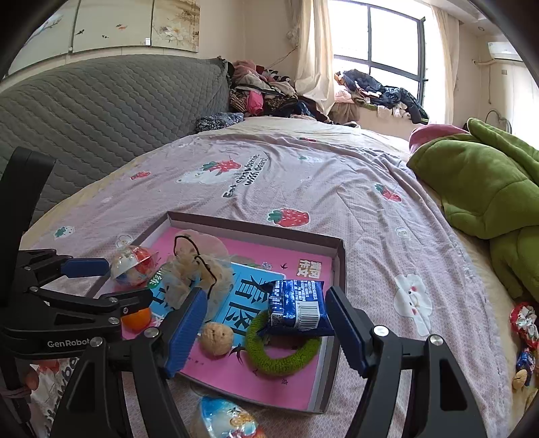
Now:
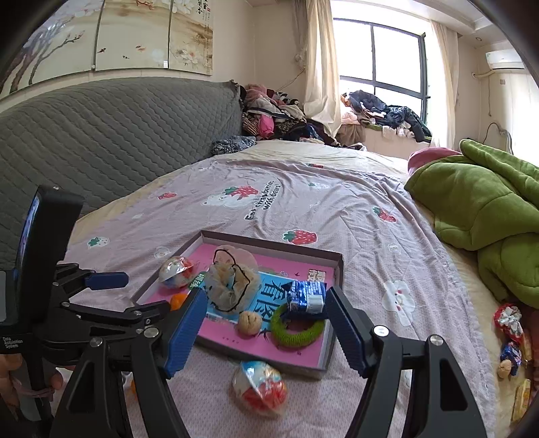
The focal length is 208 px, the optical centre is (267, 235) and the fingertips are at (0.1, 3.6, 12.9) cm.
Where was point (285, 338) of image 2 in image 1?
[264, 365]
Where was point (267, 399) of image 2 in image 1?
out of view
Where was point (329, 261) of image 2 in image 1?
[326, 249]
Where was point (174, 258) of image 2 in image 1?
[128, 249]
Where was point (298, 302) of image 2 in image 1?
[282, 314]
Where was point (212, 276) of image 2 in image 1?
[169, 271]
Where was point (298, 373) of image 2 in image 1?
[283, 410]
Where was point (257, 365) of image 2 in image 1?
[222, 408]
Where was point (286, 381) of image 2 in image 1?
[265, 423]
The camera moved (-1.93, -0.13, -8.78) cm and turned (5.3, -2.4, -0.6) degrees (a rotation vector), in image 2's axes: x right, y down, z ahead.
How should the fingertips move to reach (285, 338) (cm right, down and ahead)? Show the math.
Same point in image 1: (264, 365)
Lens distortion: too large to triangulate
Depth by eye ≈ 22.9 cm
Right of the camera ≈ 2.1 cm
Down from the camera ≈ 12.4 cm
From the fingertips = (right, down, depth) − fingertips = (2.1, 12.4, 22.9) − (0.1, 3.6, 12.9) = (2.0, 8.8, 10.0) cm
Between the fingers? no
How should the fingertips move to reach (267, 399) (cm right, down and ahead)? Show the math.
Same point in image 1: out of view, so can't triangulate
Depth by eye ≈ 14.6 cm
Right of the camera ≈ 0.0 cm
Down from the camera ≈ 15.0 cm
From the fingertips = (right, down, depth) − fingertips = (0.0, 15.0, 14.6) − (0.1, 3.6, 12.9) = (-0.1, 11.4, 1.7) cm
Between the fingers? no
